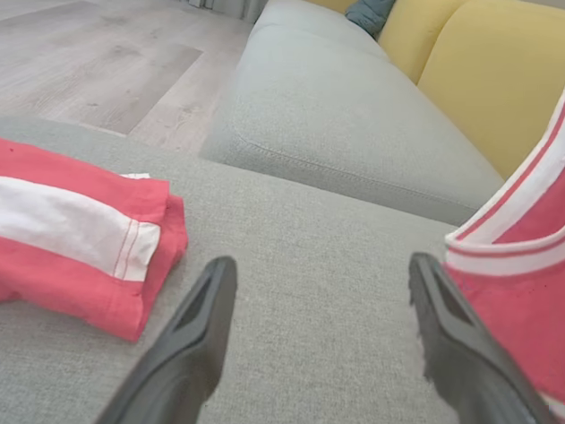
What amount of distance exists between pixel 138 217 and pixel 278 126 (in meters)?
0.444

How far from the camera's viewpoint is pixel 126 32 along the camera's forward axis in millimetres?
2221

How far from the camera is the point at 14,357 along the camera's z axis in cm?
21.4

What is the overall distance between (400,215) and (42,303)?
0.352m

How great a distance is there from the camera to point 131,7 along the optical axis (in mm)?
2751

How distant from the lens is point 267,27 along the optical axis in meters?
1.524

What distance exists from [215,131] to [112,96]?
95.0 centimetres

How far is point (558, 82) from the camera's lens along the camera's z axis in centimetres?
81.8

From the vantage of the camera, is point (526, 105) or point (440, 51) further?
point (440, 51)

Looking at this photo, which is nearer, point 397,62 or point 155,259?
point 155,259

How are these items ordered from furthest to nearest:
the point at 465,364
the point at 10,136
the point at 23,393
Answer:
the point at 10,136
the point at 23,393
the point at 465,364

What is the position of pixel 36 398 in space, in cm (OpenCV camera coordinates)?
(-11.1, 8.4, 20.0)

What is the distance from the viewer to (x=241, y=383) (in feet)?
0.753

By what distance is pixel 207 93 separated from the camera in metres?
1.802

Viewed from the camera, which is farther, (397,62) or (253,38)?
(397,62)

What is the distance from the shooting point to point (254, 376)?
234 mm

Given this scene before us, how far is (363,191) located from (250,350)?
1.433 feet

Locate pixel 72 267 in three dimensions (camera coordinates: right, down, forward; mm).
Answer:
(-109, 29, 236)

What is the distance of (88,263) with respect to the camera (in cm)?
24.2

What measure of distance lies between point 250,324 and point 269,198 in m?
0.174

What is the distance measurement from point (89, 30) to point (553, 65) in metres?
1.928

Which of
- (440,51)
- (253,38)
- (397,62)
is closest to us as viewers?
(253,38)

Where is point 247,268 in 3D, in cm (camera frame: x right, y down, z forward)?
(-2.4, 4.0, 30.9)
